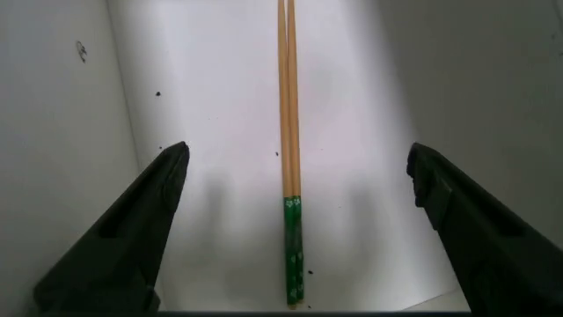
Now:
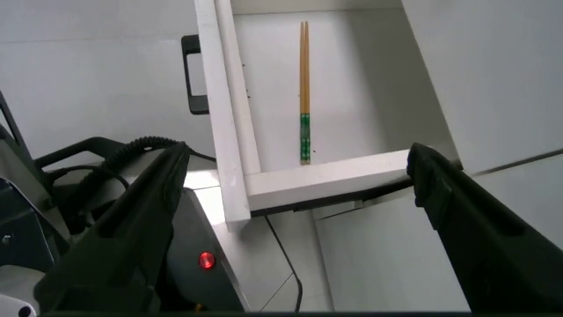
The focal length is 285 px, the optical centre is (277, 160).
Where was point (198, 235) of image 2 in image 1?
out of view
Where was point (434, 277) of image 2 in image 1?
out of view
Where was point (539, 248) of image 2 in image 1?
on the gripper
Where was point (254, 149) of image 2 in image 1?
out of view
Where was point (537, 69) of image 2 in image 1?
out of view
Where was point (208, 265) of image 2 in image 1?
out of view
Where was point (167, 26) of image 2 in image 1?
out of view
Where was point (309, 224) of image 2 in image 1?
hidden
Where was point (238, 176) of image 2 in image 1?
out of view
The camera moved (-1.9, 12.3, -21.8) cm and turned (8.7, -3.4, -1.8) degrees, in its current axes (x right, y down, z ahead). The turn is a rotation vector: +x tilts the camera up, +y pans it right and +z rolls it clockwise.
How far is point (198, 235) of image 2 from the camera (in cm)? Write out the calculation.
In image 1: out of view, so can't triangulate
Depth by eye ~ 47.9 cm
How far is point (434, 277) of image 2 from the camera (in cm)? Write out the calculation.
In image 1: out of view, so can't triangulate
Depth by eye ~ 27.0 cm
